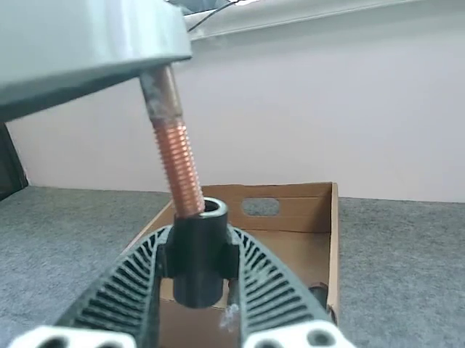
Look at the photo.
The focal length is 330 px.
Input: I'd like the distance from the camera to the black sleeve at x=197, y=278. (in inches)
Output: 4.7 inches
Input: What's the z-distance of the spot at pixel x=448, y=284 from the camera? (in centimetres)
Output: 28.6 centimetres
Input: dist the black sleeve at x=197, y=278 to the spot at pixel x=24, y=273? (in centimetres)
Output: 41.2 centimetres
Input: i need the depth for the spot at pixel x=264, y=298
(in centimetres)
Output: 9.0 centimetres
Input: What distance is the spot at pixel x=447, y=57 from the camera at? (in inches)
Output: 13.6 inches
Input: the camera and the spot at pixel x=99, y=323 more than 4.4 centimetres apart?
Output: Yes
